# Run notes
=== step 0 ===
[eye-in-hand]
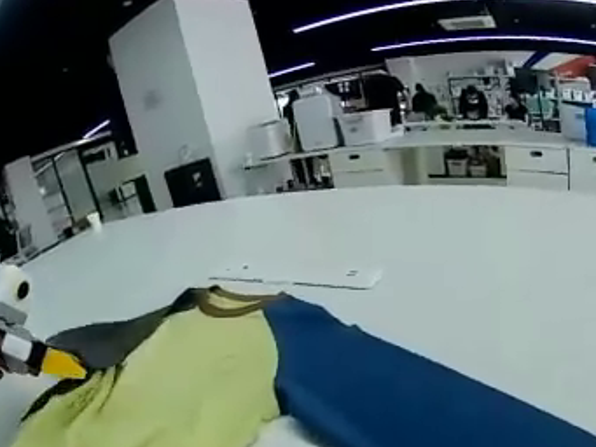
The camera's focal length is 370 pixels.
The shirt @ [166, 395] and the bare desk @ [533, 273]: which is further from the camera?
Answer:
The bare desk is further away.
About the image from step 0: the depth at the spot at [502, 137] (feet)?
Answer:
The spot at [502, 137] sits about 7.3 feet away.
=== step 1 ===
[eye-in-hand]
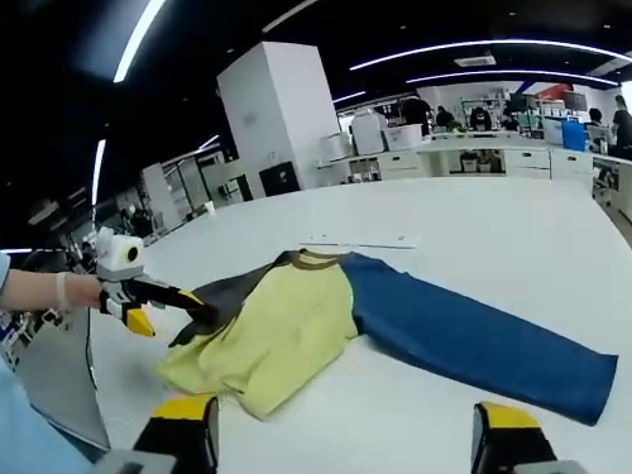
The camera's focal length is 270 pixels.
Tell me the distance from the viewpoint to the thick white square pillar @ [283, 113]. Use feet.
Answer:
Approximately 9.0 feet.
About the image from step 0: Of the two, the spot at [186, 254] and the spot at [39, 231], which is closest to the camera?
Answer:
That's the spot at [186, 254].
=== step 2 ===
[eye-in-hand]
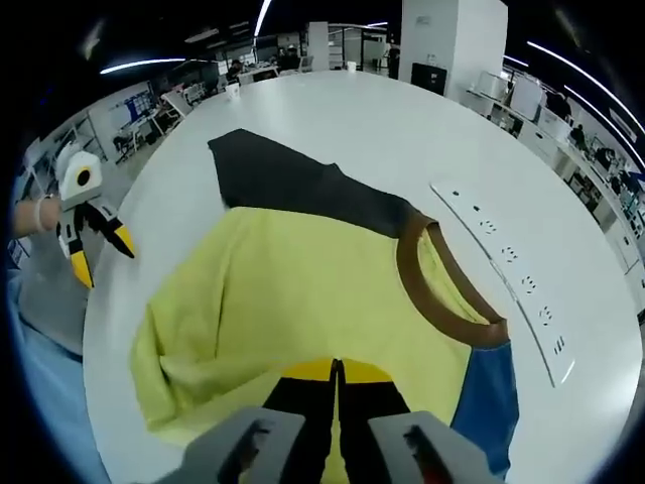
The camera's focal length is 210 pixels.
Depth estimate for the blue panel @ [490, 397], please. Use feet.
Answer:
Around 0.3 feet.
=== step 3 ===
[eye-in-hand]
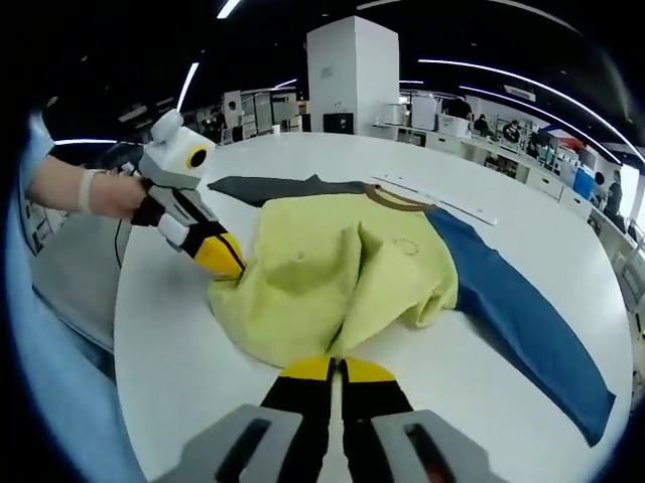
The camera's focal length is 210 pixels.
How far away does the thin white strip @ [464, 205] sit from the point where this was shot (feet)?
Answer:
1.2 feet, roughly.
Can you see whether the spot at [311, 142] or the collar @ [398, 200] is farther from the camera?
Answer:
The spot at [311, 142] is the more distant one.
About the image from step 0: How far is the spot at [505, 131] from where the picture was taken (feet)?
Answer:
8.4 feet.
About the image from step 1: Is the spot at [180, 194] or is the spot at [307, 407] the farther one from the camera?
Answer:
the spot at [180, 194]
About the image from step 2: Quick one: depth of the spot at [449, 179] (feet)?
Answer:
Roughly 0.9 feet.
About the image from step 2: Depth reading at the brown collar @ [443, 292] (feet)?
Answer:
Close to 0.5 feet.
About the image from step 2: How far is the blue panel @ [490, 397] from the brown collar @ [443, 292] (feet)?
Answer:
About 0.3 feet apart.
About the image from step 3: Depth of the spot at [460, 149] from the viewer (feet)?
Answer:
5.6 feet, roughly.
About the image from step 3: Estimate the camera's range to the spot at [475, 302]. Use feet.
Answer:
Close to 0.6 feet.
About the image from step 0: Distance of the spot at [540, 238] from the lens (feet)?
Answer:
1.7 feet or so.
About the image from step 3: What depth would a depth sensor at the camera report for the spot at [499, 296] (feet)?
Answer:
About 0.6 feet.
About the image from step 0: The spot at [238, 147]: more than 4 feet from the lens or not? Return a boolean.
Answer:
true
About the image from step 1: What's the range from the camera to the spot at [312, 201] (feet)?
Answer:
Its depth is about 3.6 feet.
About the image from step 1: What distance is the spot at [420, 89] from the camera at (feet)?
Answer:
18.7 feet or so.
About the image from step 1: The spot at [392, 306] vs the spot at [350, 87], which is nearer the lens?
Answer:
The spot at [392, 306], it seems.
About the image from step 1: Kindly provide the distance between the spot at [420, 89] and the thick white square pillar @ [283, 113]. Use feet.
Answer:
roughly 15.9 feet
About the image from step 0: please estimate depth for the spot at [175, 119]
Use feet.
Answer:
Close to 9.7 feet.
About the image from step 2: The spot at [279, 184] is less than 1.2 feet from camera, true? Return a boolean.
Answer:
true
